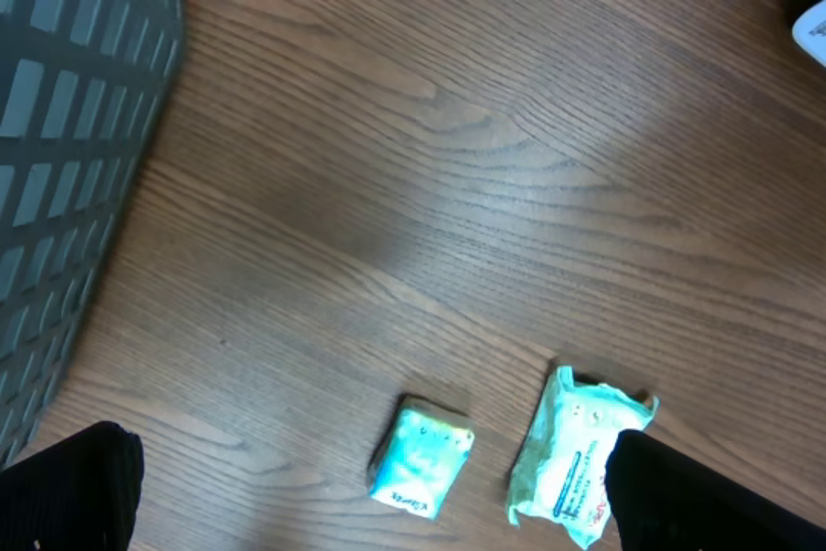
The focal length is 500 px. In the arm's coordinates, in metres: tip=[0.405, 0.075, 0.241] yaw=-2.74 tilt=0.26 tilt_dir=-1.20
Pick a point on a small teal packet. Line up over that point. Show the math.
Small teal packet: at (422, 453)
Spot straight below the gripper: (365, 255)
Gap right in the image ≈ 0.040 m
Gap up in the image ≈ -0.132 m
Image right, in the arm's axes = (cos(yaw), sin(yaw)) = (cos(-2.74), sin(-2.74)) = (-0.920, -0.391)
Image up, in the arm's axes = (-sin(yaw), cos(yaw)) = (0.391, -0.920)
Move = gap right × image right + gap up × image up = 0.040 × (-0.920, -0.391) + (-0.132) × (0.391, -0.920) = (-0.088, 0.106) m
Goal = tip + move = (0.405, 0.075) + (-0.088, 0.106) = (0.317, 0.181) m
Distance to move = √((-0.088)² + 0.106²) = 0.138 m
Already lined up (within 0.02 m)? 0.138 ≥ 0.02, so no
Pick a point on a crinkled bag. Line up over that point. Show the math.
Crinkled bag: at (586, 412)
Spot straight below the gripper: (365, 255)
Gap right in the image ≈ 0.151 m
Gap up in the image ≈ -0.103 m
Image right, in the arm's axes = (cos(yaw), sin(yaw)) = (cos(-2.74), sin(-2.74)) = (-0.920, -0.391)
Image up, in the arm's axes = (-sin(yaw), cos(yaw)) = (0.391, -0.920)
Move = gap right × image right + gap up × image up = 0.151 × (-0.920, -0.391) + (-0.103) × (0.391, -0.920) = (-0.179, 0.036) m
Goal = tip + move = (0.405, 0.075) + (-0.179, 0.036) = (0.226, 0.111) m
Distance to move = √((-0.179)² + 0.036²) = 0.183 m
Already lined up (within 0.02 m)? 0.183 ≥ 0.02, so no
